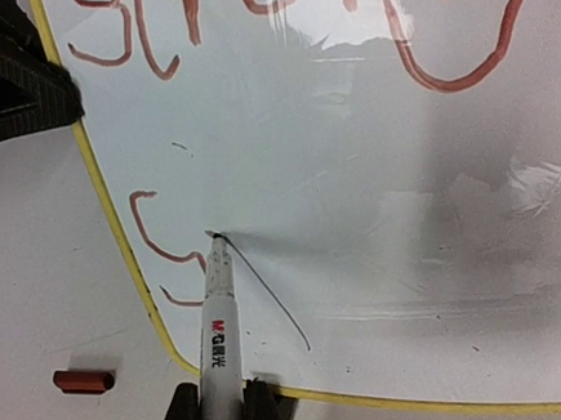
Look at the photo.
The marker near (217, 329) nearer to the lens than the small red cap near (83, 381)? (yes/no)
Answer: yes
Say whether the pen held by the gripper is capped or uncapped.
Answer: Uncapped
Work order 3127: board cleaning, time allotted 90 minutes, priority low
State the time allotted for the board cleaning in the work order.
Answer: 90 minutes
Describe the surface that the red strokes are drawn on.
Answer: A glossy white board with yellow edging
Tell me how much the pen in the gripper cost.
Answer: Can't tell from the photo
Compared with the point at (528, 307), is the point at (4, 245) farther from the camera? (yes/no)
Answer: yes
